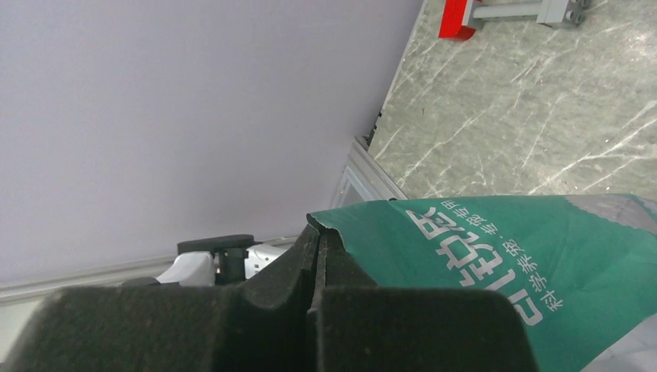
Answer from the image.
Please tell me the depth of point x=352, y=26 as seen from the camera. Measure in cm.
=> 56.5 centimeters
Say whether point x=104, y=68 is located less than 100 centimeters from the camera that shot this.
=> Yes
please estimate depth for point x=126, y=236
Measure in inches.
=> 25.9 inches
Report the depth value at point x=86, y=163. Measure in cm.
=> 53.5 centimeters
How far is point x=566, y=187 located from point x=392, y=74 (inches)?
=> 15.1 inches
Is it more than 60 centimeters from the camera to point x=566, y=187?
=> No
